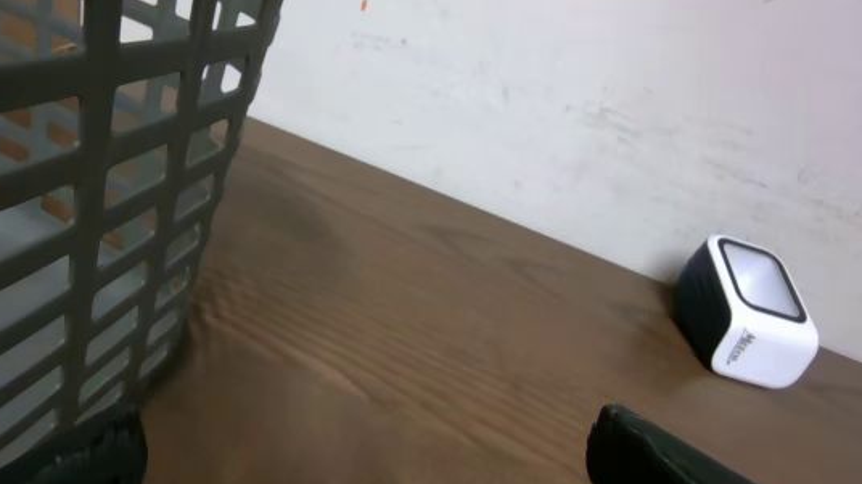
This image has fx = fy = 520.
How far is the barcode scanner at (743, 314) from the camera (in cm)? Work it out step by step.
Physical size: about 11.0 cm
Endpoints: (692, 347), (792, 284)
Size in pixels = sqrt((792 - 692)^2 + (347 - 284)^2) = 118 px
Distance from the camera = focal length * physical size / size in pixels = 520 * 11.0 / 118 = 48.5 cm
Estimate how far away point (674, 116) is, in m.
0.530
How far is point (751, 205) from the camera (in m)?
0.548
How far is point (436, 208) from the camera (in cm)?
57.7
